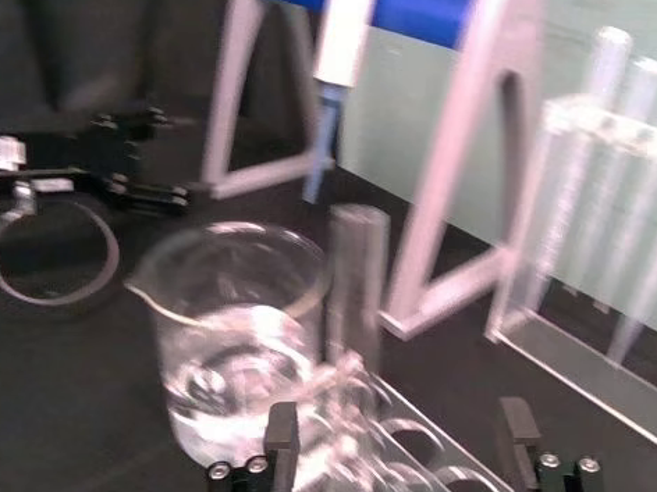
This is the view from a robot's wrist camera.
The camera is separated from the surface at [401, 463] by 0.324m.
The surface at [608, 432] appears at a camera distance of 0.350m.
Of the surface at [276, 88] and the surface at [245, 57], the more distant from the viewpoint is the surface at [276, 88].
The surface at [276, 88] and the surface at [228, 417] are 0.796m apart.
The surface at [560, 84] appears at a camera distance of 0.737m.
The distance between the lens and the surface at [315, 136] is 0.668m.
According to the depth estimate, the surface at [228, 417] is 0.286m from the camera.
